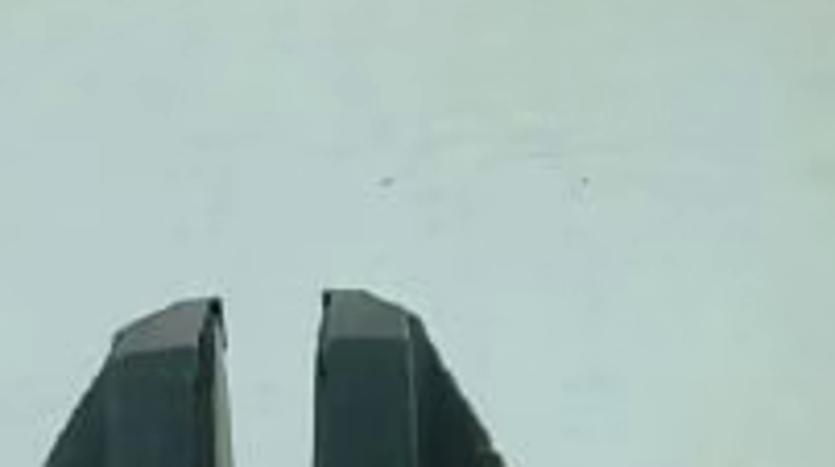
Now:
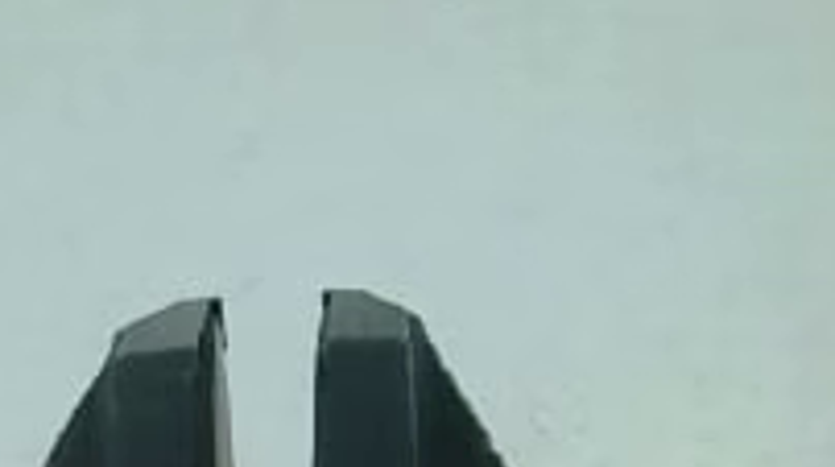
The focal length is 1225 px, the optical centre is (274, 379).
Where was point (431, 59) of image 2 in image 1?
[376, 257]
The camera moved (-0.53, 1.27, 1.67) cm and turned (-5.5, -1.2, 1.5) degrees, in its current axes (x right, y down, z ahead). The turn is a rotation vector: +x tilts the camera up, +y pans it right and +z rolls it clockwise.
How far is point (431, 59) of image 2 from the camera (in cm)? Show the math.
Match in image 1: (376, 257)
Lens distortion: small
Corrected for the turn = (376, 257) rotated by (5.5, 1.2, -1.5) degrees = (399, 133)
Parallax in y = 133 − 59 = 74 px
Pixels from centre = 133 − 379 = -246 px
Depth = (focal length × move down − pixels from centre × move ahead) ÷ parallax = (1225 × 1.27 − (-246) × 1.67) ÷ 74 = (1555.75 − (-410.82)) ÷ 74 = 1966.57 ÷ 74 = 26.6 cm
